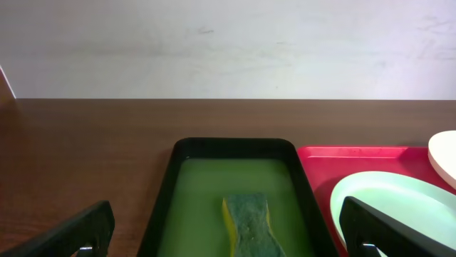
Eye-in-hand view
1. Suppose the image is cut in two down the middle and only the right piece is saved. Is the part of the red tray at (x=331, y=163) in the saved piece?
yes
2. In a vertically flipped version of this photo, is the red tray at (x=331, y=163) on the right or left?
right
